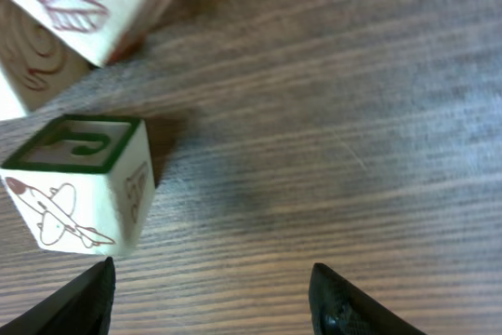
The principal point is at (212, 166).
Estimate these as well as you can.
Estimate where the red drawing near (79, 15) is relative to the camera in 3D, returning x, y, z in inches with axes x forward, y right, z up.
(1.9, -0.9, 1.0)
